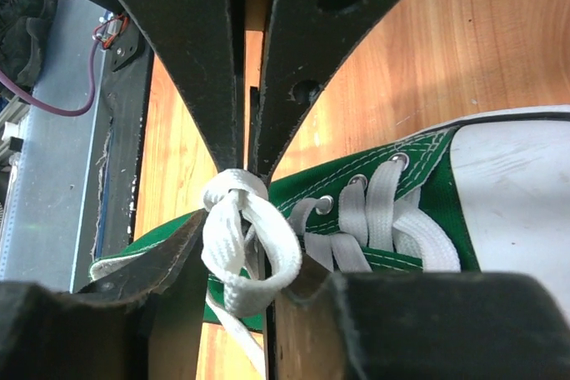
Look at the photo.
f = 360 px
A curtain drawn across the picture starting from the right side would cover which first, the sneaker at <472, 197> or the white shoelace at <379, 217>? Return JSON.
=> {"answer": "the sneaker"}
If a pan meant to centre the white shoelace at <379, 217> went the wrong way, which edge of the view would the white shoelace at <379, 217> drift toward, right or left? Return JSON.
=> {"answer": "right"}
